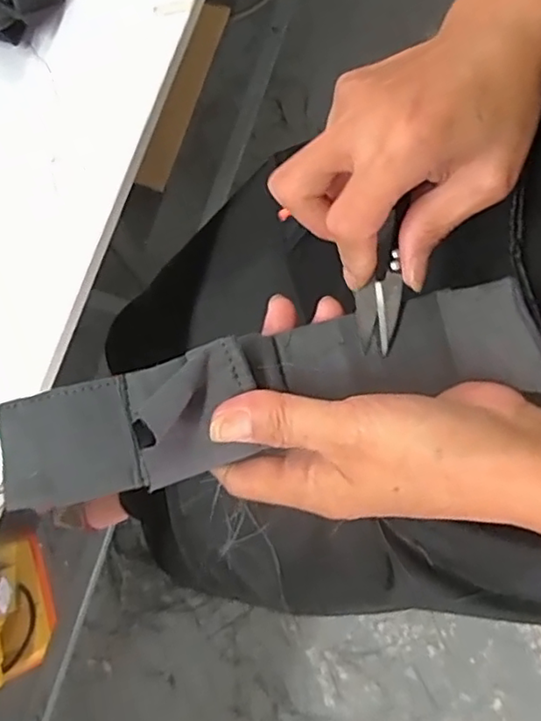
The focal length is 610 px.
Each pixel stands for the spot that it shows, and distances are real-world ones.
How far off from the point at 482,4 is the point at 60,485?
261mm

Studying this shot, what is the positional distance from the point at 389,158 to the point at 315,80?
4.184 ft

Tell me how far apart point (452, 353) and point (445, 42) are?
0.127m

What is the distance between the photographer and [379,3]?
1342mm

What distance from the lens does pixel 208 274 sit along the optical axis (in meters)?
0.485

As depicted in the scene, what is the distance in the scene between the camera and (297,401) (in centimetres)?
23.9

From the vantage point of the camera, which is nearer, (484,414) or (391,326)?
(484,414)

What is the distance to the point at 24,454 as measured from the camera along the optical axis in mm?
254

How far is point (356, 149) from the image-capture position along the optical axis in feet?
0.723

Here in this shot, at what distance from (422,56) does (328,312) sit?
4.42 inches

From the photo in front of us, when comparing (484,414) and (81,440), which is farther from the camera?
(81,440)

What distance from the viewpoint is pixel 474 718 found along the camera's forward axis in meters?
1.096

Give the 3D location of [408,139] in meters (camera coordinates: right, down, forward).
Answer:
(0.049, -0.080, 0.210)

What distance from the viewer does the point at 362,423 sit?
222mm

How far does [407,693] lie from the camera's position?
3.664ft

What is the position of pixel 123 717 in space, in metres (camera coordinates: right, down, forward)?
(-0.243, 0.550, 1.109)

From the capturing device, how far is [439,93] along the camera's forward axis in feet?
0.702

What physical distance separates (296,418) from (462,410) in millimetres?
58

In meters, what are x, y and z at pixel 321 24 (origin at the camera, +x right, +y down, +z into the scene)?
(0.121, -0.790, 1.311)

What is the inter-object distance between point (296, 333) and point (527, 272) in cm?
13.8
